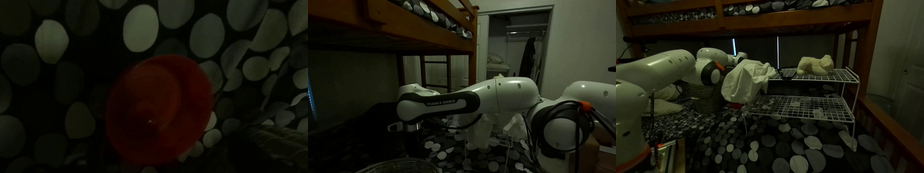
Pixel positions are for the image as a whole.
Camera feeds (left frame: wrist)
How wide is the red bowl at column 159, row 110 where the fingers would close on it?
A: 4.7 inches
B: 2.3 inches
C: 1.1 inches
A: 4.7 inches
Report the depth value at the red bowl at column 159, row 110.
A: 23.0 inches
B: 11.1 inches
B: 11.1 inches
